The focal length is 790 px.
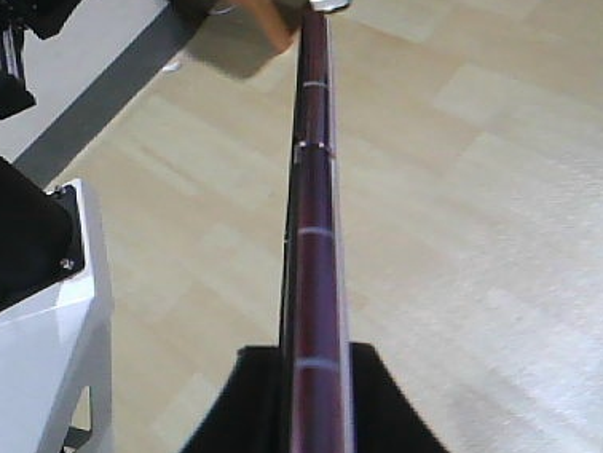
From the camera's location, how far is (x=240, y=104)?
170.2 cm

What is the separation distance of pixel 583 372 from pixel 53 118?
1.21 meters

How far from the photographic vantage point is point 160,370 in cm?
141.2

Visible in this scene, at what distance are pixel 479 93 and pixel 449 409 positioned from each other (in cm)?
60.9

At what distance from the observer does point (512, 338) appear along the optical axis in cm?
120.0

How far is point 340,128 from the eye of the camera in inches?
60.70

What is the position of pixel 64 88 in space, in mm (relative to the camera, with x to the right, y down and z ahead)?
(-516, -302, 1726)

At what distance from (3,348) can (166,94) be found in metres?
1.32

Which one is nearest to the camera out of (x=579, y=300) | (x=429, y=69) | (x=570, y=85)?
(x=579, y=300)

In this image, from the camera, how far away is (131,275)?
5.106ft

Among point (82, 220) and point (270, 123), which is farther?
point (270, 123)

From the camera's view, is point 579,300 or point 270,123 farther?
point 270,123

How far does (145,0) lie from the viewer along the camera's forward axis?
1.77m

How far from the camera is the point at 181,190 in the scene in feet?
5.34

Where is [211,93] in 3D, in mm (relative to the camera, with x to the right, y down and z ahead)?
(-200, -297, 1755)

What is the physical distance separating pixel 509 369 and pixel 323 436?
3.754 feet

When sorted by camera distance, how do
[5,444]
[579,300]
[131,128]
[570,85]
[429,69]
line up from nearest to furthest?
[5,444] < [579,300] < [570,85] < [429,69] < [131,128]

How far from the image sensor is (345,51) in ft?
5.44

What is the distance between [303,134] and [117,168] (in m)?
1.65

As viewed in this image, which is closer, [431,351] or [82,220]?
[82,220]

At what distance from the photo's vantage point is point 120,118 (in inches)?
71.93

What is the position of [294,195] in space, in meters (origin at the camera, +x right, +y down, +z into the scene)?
(-0.001, -0.005, 0.128)

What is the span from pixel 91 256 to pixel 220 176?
41.05 inches
